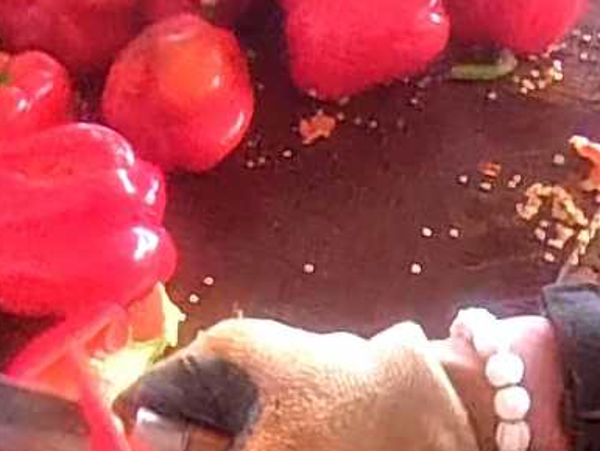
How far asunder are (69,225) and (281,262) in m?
0.122

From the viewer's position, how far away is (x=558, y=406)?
264mm

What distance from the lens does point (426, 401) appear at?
258 millimetres

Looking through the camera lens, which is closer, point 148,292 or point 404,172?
point 148,292

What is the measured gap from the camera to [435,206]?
0.496 meters

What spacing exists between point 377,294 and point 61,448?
23.1 centimetres

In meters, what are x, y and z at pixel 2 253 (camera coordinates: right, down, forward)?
(-0.144, 0.014, 0.426)

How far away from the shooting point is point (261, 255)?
498mm

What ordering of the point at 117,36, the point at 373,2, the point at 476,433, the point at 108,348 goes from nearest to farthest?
the point at 476,433
the point at 108,348
the point at 373,2
the point at 117,36

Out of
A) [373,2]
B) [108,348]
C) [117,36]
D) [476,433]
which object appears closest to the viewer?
[476,433]

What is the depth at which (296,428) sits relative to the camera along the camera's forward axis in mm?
255

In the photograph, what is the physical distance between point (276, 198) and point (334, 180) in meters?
0.036

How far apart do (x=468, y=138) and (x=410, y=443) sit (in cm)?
30.2

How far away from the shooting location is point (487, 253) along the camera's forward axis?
47.4cm

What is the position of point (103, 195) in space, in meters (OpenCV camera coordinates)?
(-0.096, -0.014, 0.428)

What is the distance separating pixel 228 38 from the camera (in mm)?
529

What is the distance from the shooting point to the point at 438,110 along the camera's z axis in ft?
1.794

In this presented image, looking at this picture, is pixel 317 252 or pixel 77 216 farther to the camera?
pixel 317 252

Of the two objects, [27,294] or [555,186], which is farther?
[555,186]

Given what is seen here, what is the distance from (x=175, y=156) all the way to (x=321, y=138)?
9.1 cm

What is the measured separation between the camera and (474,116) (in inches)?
21.21

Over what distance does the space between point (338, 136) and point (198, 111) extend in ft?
0.296

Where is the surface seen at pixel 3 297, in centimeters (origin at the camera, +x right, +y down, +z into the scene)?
(-14.8, 3.6, 43.9)
